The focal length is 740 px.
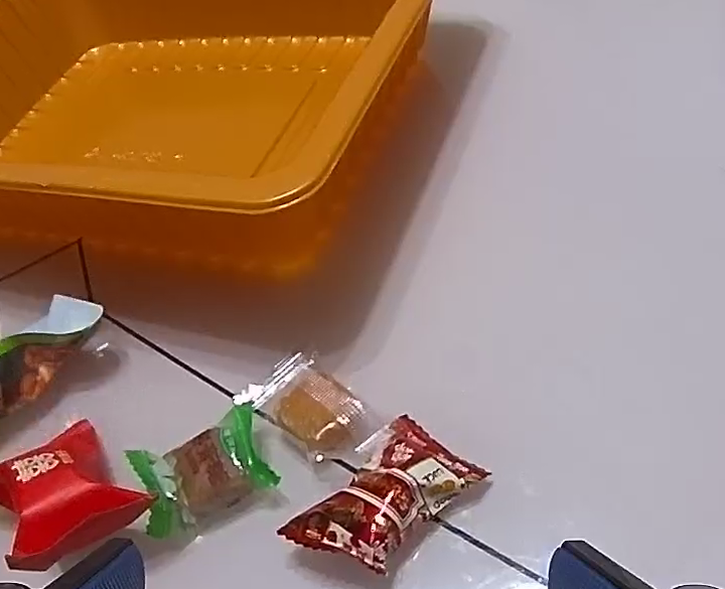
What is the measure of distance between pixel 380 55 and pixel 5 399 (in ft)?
0.59

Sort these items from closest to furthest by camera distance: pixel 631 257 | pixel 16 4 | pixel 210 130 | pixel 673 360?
pixel 673 360 < pixel 631 257 < pixel 210 130 < pixel 16 4

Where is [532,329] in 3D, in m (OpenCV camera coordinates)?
(0.056, 0.011, 0.247)

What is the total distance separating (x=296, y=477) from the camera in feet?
0.74

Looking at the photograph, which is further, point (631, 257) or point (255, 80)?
point (255, 80)

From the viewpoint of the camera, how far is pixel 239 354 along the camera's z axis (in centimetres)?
26.2

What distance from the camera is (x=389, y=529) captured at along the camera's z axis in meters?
0.19

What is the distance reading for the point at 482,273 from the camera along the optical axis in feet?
0.87

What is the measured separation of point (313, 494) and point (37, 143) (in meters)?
0.27

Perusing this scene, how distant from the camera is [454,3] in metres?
0.40

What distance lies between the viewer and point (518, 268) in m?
0.27

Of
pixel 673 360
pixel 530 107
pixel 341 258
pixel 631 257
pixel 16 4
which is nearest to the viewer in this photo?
pixel 673 360

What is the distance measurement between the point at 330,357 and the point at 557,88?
17.3 centimetres

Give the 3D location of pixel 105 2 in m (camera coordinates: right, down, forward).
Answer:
(-0.156, -0.183, 0.421)

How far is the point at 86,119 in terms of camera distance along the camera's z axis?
386mm

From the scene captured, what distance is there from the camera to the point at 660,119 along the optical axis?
1.004 feet

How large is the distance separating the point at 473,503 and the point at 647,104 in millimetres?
204

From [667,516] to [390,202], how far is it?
162 millimetres

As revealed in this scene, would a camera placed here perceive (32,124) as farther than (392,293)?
Yes

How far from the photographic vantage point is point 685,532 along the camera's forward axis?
192 millimetres

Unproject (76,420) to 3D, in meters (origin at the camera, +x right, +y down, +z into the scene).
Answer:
(-0.104, 0.044, 0.256)

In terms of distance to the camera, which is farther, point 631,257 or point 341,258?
point 341,258

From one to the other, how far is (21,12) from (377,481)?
0.36 meters
